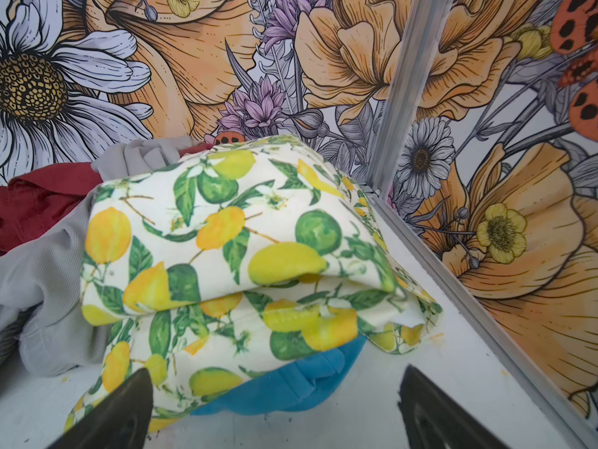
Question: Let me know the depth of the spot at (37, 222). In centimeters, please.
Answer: Roughly 26.6 centimeters.

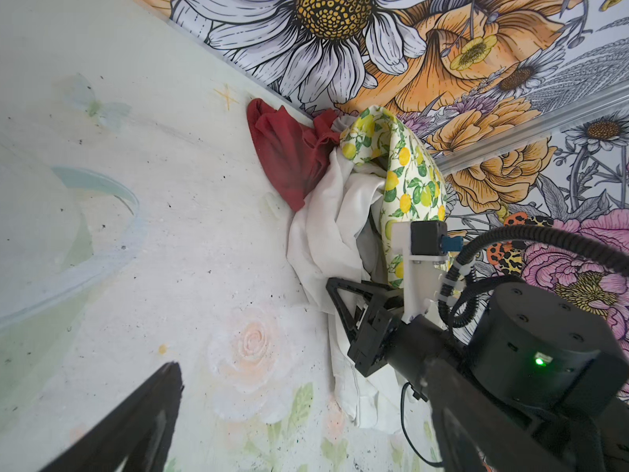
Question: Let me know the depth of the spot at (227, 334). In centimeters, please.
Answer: Roughly 24.7 centimeters.

